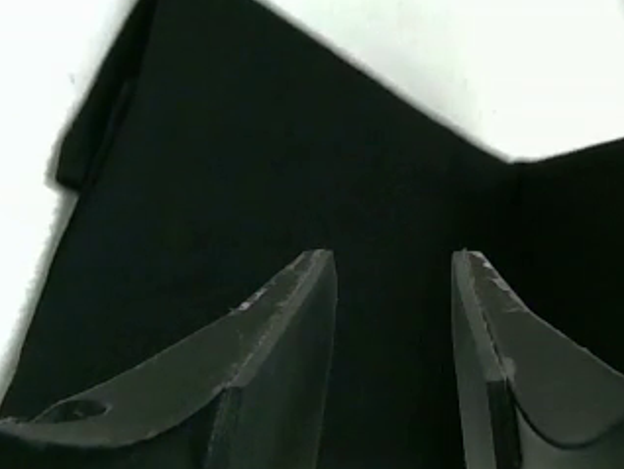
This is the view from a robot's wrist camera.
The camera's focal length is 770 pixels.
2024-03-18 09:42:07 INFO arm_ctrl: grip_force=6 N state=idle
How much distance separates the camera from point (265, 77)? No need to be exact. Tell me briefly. Estimated at 33 centimetres.
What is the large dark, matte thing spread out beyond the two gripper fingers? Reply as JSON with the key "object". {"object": "dark cloth"}
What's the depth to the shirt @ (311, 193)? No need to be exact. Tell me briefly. 33 centimetres.
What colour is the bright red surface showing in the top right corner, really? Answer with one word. White
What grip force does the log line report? The log line reports a grip force of 6 N.
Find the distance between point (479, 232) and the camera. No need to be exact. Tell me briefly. Roughly 39 centimetres.
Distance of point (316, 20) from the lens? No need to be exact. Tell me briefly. About 36 centimetres.
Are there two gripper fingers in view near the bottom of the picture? Yes, two gripper fingers reach up from the bottom of the picture.
